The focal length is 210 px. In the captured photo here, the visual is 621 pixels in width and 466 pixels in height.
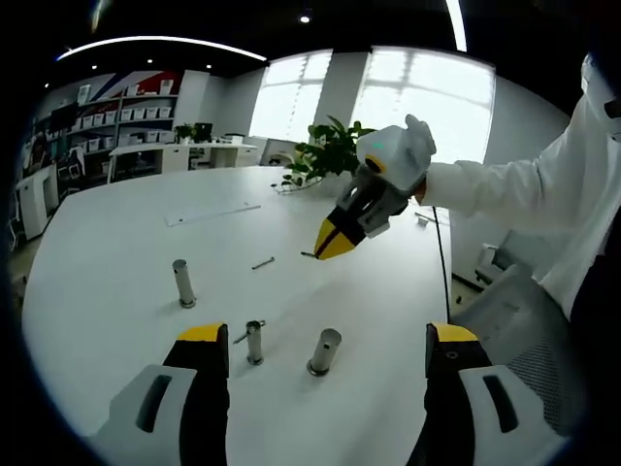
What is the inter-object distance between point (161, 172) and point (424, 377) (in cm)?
311.7

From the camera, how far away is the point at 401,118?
83.97 inches

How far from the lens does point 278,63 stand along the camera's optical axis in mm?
3053

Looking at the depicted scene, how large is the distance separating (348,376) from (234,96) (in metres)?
5.87

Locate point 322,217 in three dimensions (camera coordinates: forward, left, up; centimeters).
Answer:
(63.3, 0.4, 6.0)

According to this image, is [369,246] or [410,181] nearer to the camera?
[410,181]

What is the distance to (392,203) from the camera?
0.23m

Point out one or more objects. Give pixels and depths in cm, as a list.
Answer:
- potted plant (325, 150): 83.6 cm

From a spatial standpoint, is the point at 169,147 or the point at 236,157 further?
the point at 236,157

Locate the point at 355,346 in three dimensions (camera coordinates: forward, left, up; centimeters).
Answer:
(23.8, -4.1, -14.0)

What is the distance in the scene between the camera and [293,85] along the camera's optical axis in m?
2.99

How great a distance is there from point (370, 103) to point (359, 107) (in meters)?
0.17

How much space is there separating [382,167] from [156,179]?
0.94m

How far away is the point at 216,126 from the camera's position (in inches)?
182.42

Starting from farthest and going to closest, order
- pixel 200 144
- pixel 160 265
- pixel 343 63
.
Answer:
1. pixel 200 144
2. pixel 343 63
3. pixel 160 265

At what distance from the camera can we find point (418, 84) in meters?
1.85

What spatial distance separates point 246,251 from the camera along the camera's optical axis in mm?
373

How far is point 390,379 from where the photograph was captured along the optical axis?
0.643 feet
